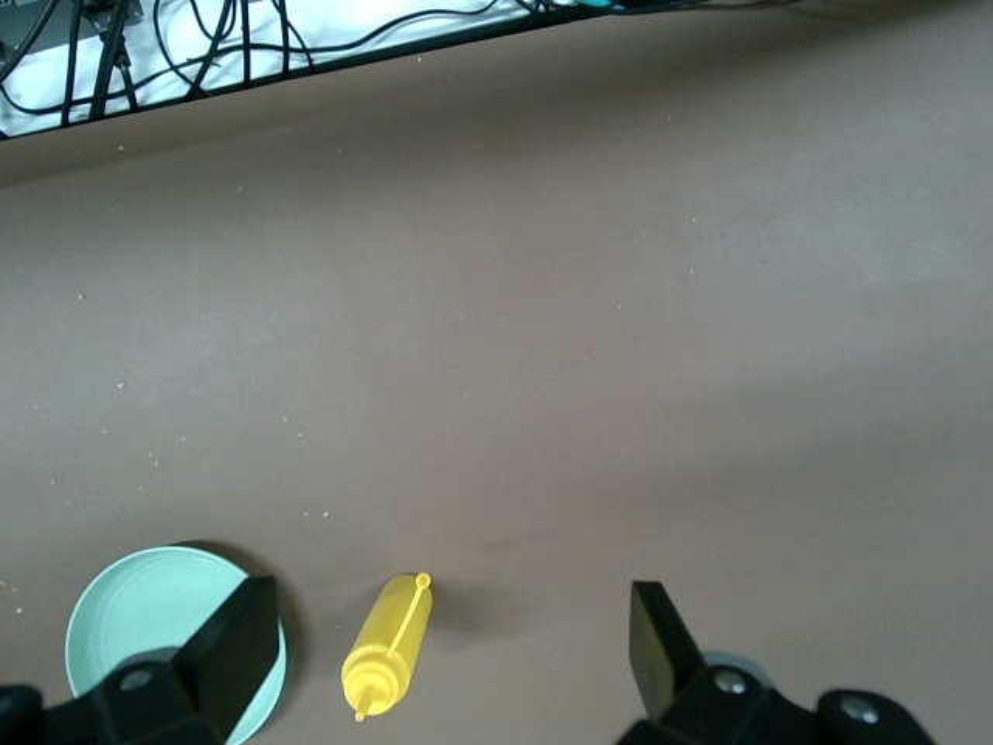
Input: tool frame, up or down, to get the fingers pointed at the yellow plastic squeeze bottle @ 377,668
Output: down
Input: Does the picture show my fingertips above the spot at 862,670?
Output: yes
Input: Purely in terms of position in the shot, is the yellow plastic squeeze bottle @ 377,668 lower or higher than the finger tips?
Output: lower
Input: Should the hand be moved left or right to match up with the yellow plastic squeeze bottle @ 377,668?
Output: left
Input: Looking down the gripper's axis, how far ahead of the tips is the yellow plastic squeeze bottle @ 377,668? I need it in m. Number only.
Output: 0.225
